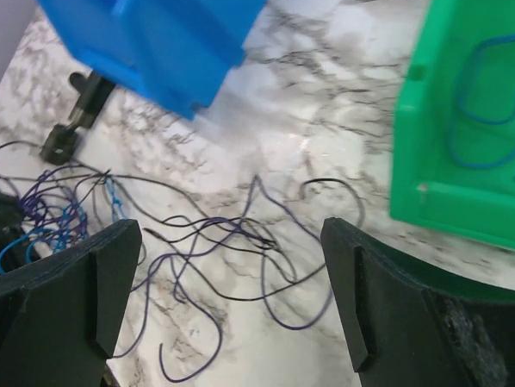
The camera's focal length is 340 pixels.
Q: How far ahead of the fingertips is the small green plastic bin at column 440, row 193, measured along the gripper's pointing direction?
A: 12 mm
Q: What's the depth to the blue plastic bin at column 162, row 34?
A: 220 mm
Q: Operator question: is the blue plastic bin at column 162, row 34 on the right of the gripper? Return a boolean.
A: False
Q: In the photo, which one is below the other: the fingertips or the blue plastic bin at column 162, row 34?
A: The fingertips
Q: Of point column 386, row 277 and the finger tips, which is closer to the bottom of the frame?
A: Point column 386, row 277
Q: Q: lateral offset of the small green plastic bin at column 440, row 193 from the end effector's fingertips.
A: Right: 95 mm
